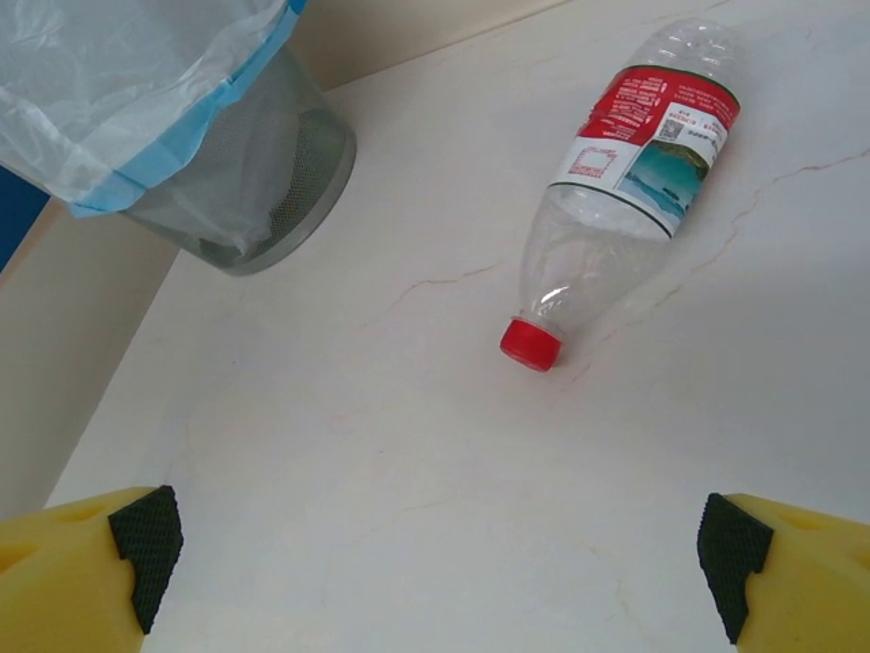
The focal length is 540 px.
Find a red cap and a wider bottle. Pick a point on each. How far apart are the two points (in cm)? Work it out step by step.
Red cap: at (526, 343), depth ≈ 29.0 cm
Wider bottle: at (639, 162), depth ≈ 29.1 cm
Offset across the image ≈ 11.7 cm
Depth offset = 29.1 - 29.0 = 0.1 cm
Straight-line distance = √(offset across the image² + depth offset²) = √(11.7² + 0.1²) = 11.7 cm
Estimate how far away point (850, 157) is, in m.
0.28
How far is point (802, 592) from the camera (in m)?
0.07
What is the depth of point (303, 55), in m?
0.65
